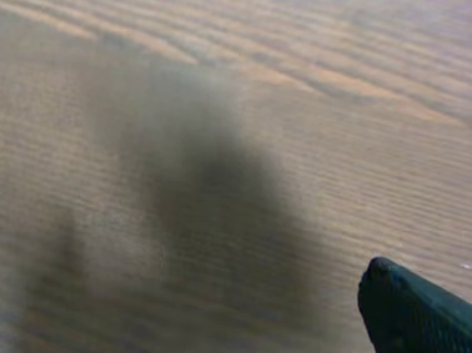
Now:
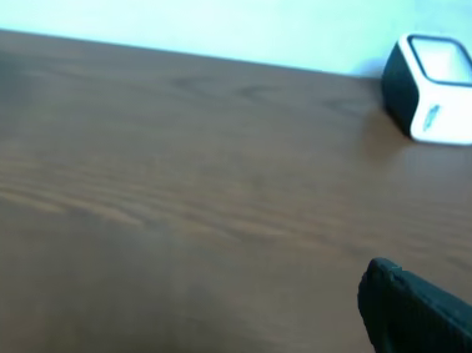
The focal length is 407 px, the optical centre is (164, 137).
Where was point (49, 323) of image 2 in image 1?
[72, 179]
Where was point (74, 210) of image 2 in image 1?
[108, 36]
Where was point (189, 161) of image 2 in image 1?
out of view
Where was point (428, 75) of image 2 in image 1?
out of view
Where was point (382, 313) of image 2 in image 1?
on the gripper
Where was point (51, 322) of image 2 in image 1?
[76, 178]
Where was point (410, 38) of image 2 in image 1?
out of view
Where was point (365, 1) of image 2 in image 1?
out of view
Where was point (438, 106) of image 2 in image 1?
out of view
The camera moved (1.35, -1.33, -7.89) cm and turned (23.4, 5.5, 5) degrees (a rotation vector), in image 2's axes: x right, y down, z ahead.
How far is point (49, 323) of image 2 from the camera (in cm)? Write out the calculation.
Match in image 1: (72, 179)
Lens distortion: small
Corrected for the turn = (72, 179) rotated by (-23.4, -5.5, -5) degrees = (25, 381)
Disparity in y = 381 - 323 = 58 px
Pixels from centre = 381 - 137 = 244 px
Depth = (focal length · move down - pixels from centre · move ahead) / disparity = (407 · (-1.33) - 244 · (-7.89)) / 58 = (-541.31 - (-1925.16)) / 58 = 1383.85 / 58 = 23.9 cm
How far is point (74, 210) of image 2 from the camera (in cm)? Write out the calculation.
Match in image 1: (108, 36)
Lens distortion: small
Corrected for the turn = (108, 36) rotated by (-23.4, -5.5, -5) degrees = (67, 212)
Disparity in x = 67 - 74 = -7 px, too small to triangulate
Depth ≈ 32.3 cm
